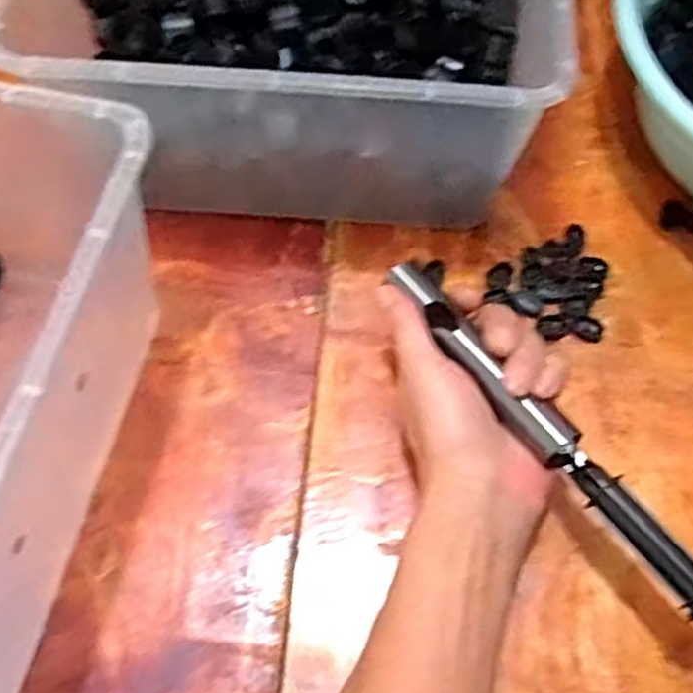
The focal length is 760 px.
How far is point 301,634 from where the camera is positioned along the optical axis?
1.308 ft

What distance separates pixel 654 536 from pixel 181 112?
0.341 metres

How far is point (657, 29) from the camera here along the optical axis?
0.532 metres

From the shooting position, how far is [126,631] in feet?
1.308

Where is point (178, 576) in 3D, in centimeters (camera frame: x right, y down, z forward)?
(-8.9, 12.5, 41.3)

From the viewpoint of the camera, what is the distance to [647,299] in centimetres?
48.0

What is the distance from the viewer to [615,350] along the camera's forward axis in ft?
1.520

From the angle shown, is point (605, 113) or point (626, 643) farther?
point (605, 113)

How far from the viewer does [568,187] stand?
20.81 inches

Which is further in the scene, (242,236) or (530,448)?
(242,236)

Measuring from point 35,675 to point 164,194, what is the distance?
0.957 ft

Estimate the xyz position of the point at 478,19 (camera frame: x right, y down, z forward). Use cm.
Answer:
(9.0, -21.6, 50.6)

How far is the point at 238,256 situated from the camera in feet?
1.668

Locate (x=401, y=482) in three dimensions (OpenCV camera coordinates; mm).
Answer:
(33, 80, 437)

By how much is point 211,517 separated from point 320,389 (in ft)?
0.322

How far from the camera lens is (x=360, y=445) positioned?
0.447 metres

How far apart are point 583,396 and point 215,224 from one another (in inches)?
10.38

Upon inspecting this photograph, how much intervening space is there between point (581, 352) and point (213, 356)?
0.751 feet

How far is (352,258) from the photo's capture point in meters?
0.506

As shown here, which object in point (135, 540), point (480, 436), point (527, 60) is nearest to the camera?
point (480, 436)

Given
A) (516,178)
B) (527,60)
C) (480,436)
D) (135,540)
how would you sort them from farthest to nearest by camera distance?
(516,178), (527,60), (135,540), (480,436)

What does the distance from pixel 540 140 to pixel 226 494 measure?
335 mm

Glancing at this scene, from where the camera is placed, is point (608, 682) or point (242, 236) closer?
point (608, 682)
